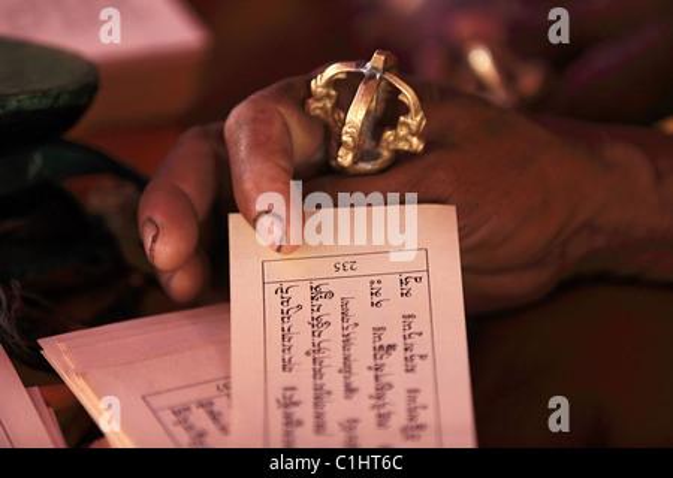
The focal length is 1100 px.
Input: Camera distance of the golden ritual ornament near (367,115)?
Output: Estimated at 36.4 centimetres.
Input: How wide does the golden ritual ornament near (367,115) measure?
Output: I'd estimate 3.7 centimetres.
